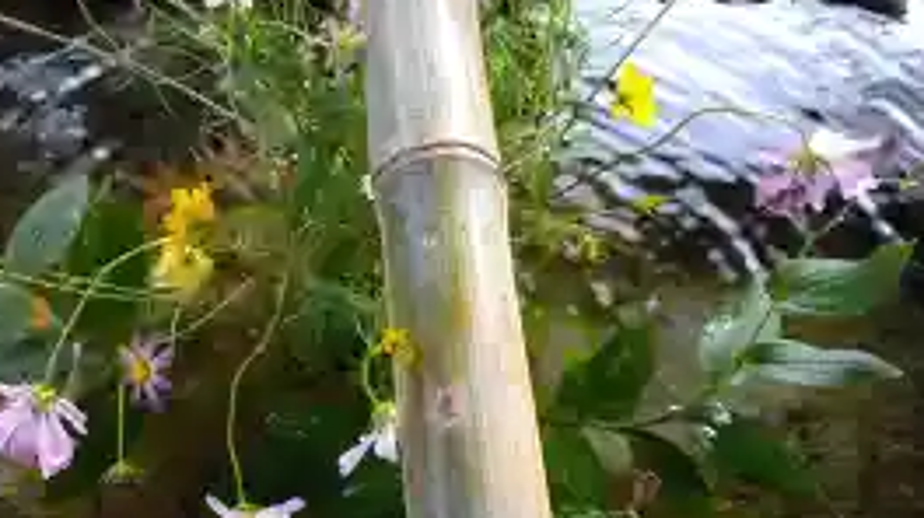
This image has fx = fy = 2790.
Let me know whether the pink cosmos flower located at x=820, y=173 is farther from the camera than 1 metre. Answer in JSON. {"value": true}
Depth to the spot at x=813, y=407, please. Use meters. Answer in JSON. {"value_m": 1.71}
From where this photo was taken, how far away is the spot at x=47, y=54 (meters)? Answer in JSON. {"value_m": 1.78}
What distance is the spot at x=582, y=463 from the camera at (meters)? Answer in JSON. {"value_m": 1.50}
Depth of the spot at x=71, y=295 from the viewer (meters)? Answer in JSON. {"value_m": 1.51}
